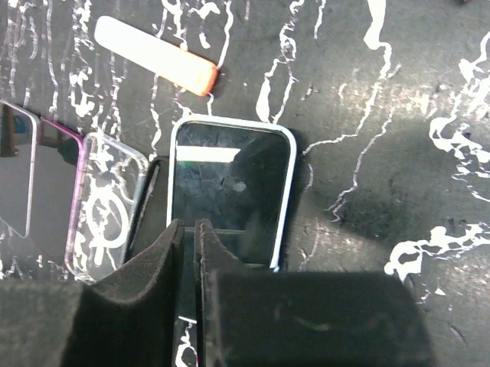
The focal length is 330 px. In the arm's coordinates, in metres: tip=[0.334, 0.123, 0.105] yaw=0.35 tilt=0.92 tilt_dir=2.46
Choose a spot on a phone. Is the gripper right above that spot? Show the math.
Phone: pixel (230, 154)
Where the gripper would land: (260, 201)
Gap right in the image ~ -0.021 m
Gap up in the image ~ 0.030 m
Image right, in the arm's axes = (cos(yaw), sin(yaw)) = (cos(0.35), sin(0.35)) = (0.939, 0.343)
Image up, in the arm's axes = (-sin(yaw), cos(yaw)) = (-0.343, 0.939)
Move = gap right * image right + gap up * image up = -0.021 * (0.939, 0.343) + 0.030 * (-0.343, 0.939) = (-0.030, 0.021) m
Target = tip + move = (0.334, 0.123) + (-0.030, 0.021) = (0.304, 0.144) m
Length of the move = sqrt((-0.030)**2 + 0.021**2) = 0.037 m
Lined up (within 0.02 m)? 0.037 >= 0.02, so no
